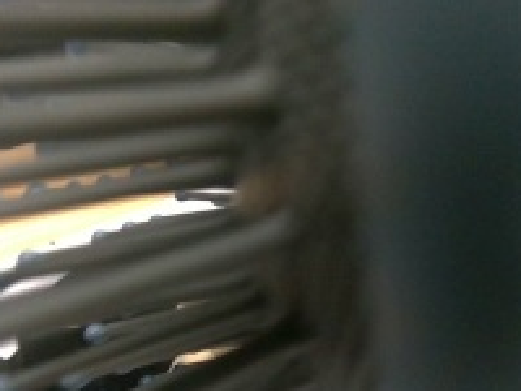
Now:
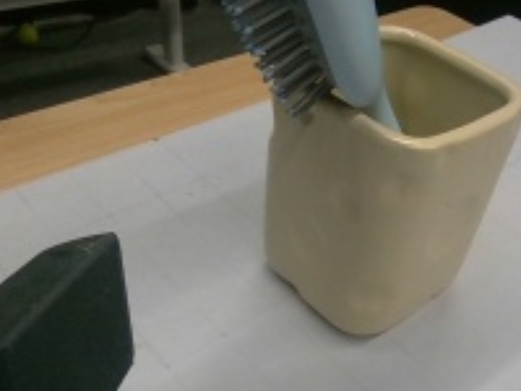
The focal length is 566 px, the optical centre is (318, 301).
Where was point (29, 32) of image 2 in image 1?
out of view
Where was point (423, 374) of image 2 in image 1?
out of view
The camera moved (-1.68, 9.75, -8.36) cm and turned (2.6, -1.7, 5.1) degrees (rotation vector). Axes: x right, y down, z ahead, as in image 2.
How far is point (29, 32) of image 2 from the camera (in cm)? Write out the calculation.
Same point in image 1: out of view, so can't triangulate
Estimated depth ~ 172.7 cm
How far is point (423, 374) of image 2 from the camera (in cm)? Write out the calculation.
Same point in image 1: out of view, so can't triangulate
Estimated depth ~ 25.8 cm
